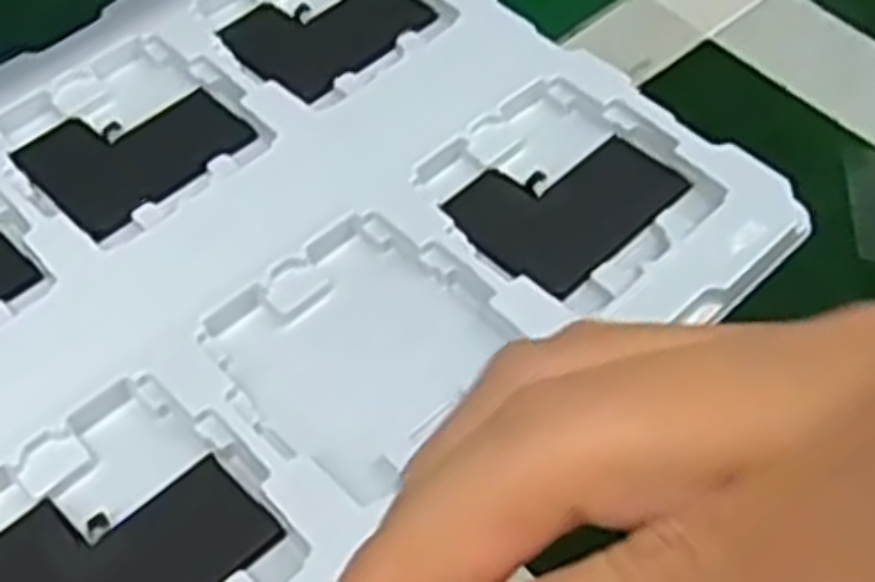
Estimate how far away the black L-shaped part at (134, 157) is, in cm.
46.6
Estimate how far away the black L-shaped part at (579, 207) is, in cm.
44.1
